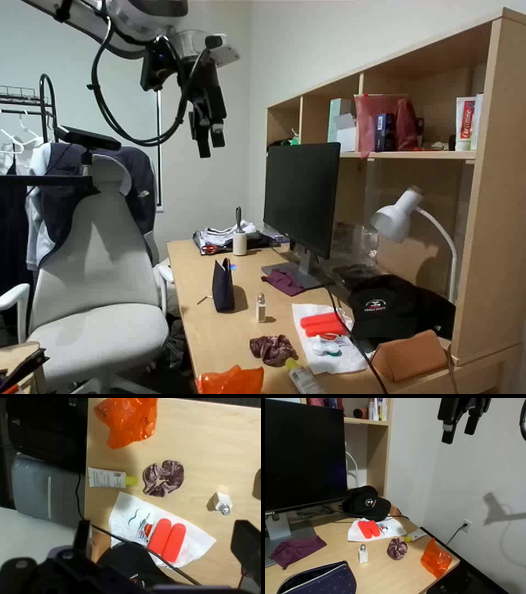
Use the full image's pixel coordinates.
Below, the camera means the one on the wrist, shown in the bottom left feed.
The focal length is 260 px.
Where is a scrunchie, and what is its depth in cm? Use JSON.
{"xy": [171, 474], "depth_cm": 59.7}
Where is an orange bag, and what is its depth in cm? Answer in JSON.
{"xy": [131, 419], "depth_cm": 56.4}
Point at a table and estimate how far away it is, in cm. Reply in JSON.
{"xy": [205, 437], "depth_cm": 57.2}
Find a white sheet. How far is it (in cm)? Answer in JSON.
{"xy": [196, 543], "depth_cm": 69.0}
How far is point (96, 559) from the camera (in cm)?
77.7
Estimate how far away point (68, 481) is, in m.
1.314
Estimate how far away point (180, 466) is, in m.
0.593
